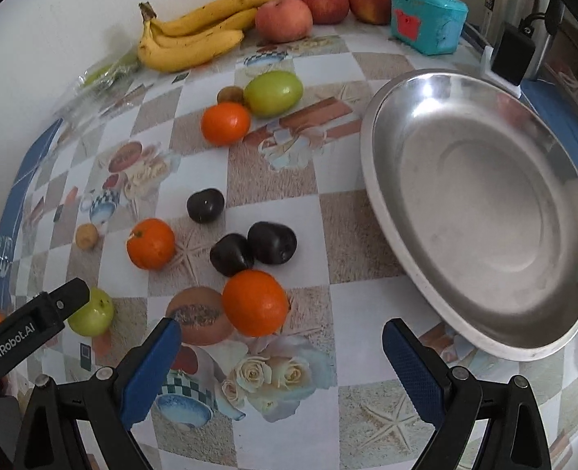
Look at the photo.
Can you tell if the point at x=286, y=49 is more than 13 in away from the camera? no
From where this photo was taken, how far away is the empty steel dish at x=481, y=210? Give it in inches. approximately 5.6 in
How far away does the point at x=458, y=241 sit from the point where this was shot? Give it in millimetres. approximately 139 mm
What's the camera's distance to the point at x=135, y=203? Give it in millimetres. approximately 197 mm
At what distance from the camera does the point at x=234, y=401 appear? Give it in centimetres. approximately 12.6 cm
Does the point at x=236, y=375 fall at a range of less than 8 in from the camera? yes
